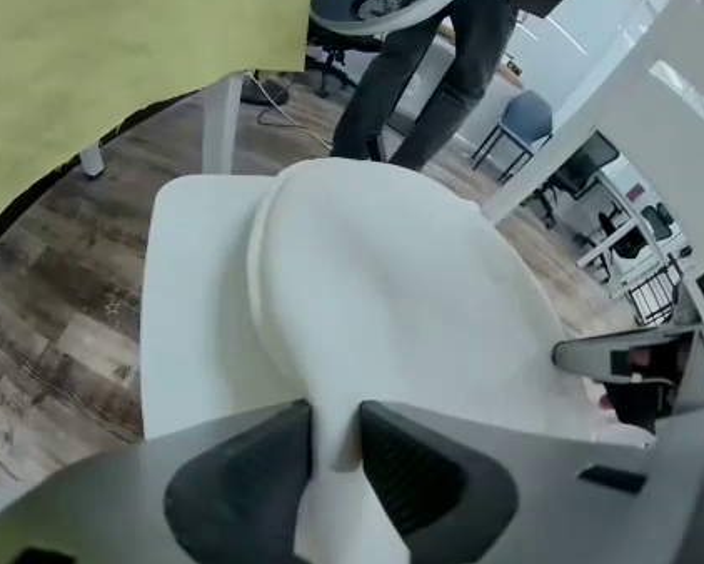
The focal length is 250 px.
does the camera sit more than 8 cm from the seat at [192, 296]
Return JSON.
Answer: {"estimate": true}
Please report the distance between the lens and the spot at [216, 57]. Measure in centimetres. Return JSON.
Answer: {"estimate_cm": 23.1}
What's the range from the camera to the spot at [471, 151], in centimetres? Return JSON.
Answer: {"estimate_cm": 219.7}
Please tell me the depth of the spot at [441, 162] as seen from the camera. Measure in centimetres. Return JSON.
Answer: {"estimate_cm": 168.6}
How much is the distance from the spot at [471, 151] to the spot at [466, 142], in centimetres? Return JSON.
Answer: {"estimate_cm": 9.9}
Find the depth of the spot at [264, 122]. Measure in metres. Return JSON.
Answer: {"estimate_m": 1.069}
